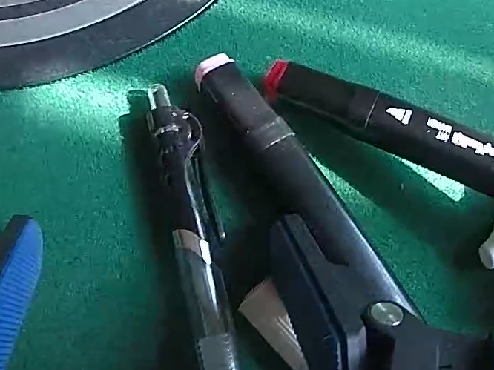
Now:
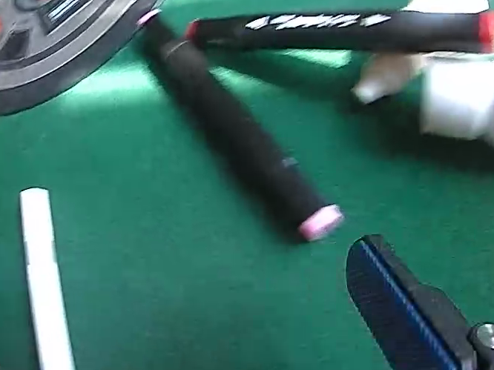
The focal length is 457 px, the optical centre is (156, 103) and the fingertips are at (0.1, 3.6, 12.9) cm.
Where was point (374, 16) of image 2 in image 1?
out of view
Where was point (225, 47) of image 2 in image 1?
[327, 121]
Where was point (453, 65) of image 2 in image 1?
out of view
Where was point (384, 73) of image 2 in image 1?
out of view
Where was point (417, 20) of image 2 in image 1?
out of view
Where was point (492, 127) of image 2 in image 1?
out of view
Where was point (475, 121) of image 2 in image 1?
out of view
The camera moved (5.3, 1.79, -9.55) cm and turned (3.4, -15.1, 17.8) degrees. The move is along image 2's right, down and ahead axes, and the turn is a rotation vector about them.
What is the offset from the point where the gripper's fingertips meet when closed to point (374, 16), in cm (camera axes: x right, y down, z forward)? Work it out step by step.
In image 1: out of view, so can't triangulate
Estimated depth ≈ 15.5 cm
Right of the camera ≈ 8.1 cm
Down from the camera ≈ -3.2 cm
Offset = (right, down, depth) - fingertips = (8.1, -3.2, 15.5) - (0.1, 3.6, 12.9) = (8.0, -6.8, 2.6) cm
Is that point where the fingertips would close? no
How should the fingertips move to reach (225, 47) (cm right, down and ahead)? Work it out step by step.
In image 1: (327, 121)
Lens distortion: small
With the camera's turn undone = (327, 121) rotated by (-3.4, 15.1, -17.8) degrees = (483, 71)
Parallax in x = 483 - 225 = 258 px
Pixels from centre = 483 - 156 = 327 px
Depth = (focal length · move right - pixels from centre · move ahead) / parallax = (457 · 5.3 - 327 · (-9.55)) / 258 = (2422.1 - (-3122.85)) / 258 = 5544.95 / 258 = 21.5 cm
Right of the camera = (x - centre x) · depth / focal length = (225 - 156) · 21.5 / 457 = 3.2 cm
Down from the camera = (y - centre y) · depth / focal length = (47 - 103) · 21.5 / 457 = -2.6 cm
Offset = (right, down, depth) - fingertips = (3.2, -2.6, 21.5) - (0.1, 3.6, 12.9) = (3.1, -6.2, 8.6) cm
Is that point where the fingertips would close? no
